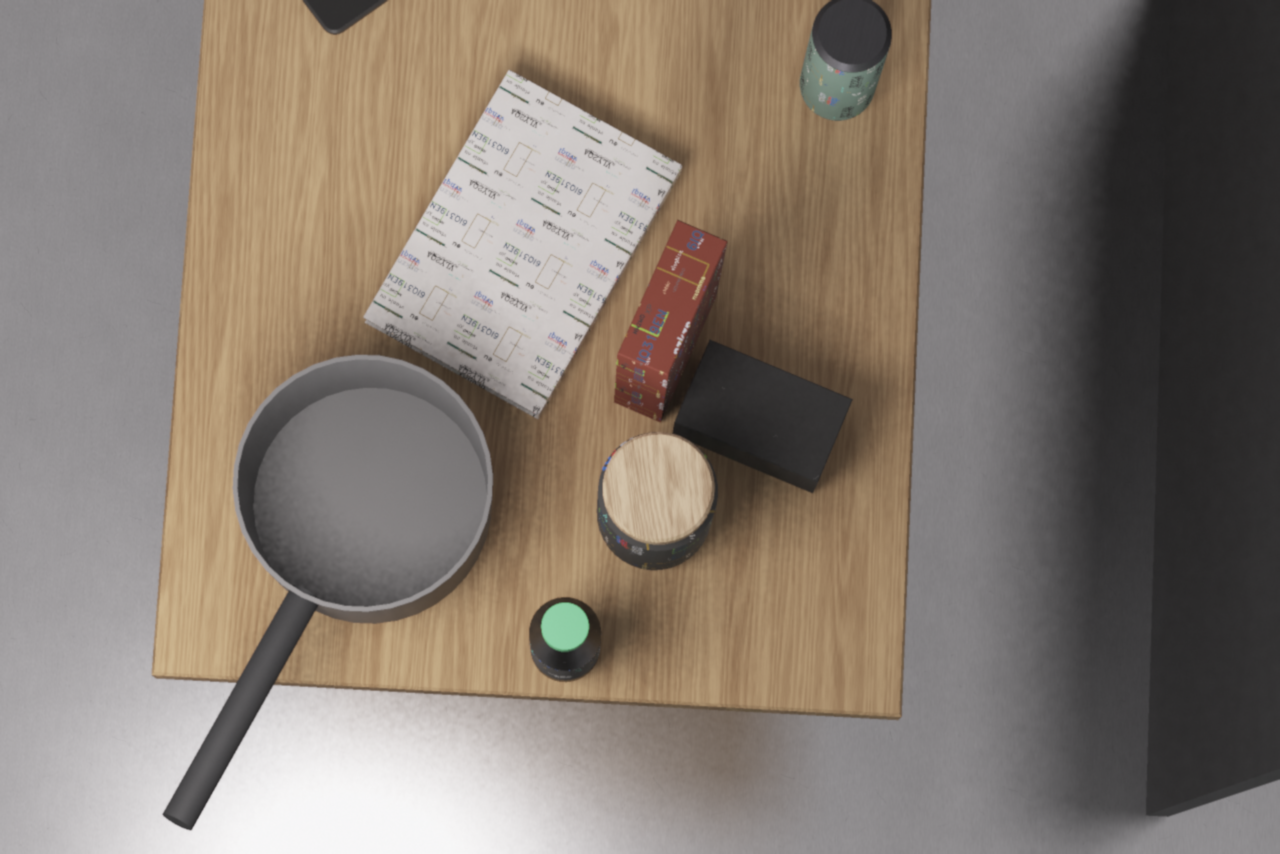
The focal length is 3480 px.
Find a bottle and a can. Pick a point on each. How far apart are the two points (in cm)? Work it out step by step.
Bottle: pixel (565, 639), depth ~ 222.6 cm
Can: pixel (845, 58), depth ~ 229.0 cm
Offset in the image plane ~ 42.0 cm
Depth offset = 229.0 - 222.6 = 6.4 cm
Distance = sqrt(offset in the image plane**2 + depth offset**2) = sqrt(42.0**2 + 6.4**2) = 42.5 cm
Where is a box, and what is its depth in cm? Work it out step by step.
Location: (761, 416)
Edges: (689, 386), (832, 446)
Size in pixels = sqrt((832 - 689)**2 + (446 - 386)**2) = 155 px
Actual size ~ 10.4 cm
Depth = focal length * actual size / size in pixels = 3480 * 10.4 / 155 = 233.5 cm
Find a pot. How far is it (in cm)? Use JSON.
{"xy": [347, 519], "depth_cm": 236.3}
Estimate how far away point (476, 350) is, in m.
2.370
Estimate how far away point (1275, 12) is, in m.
2.664
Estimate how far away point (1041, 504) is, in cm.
310.4
